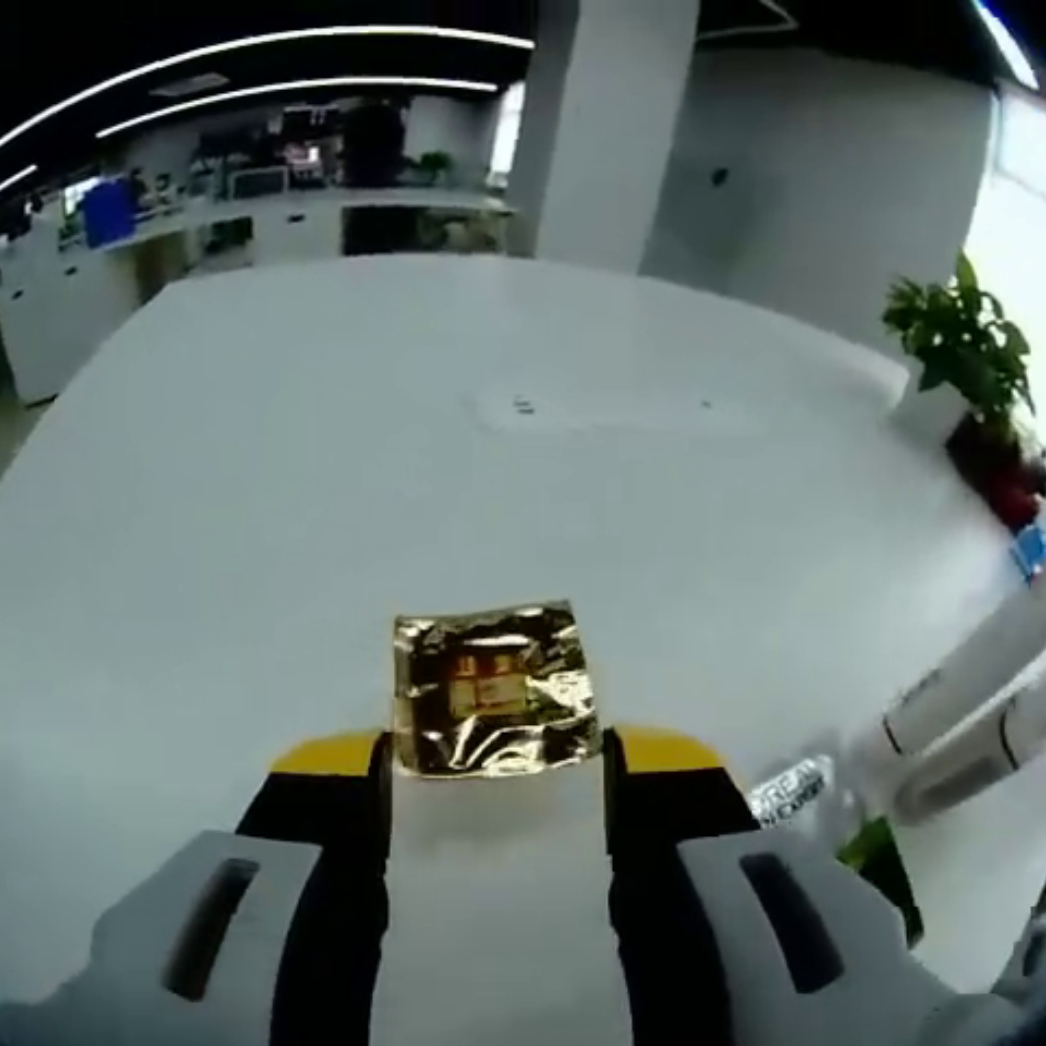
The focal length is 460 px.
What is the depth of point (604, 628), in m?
0.22
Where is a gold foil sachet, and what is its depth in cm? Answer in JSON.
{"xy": [493, 687], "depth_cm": 13.3}
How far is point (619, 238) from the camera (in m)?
2.19
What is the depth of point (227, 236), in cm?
314.0
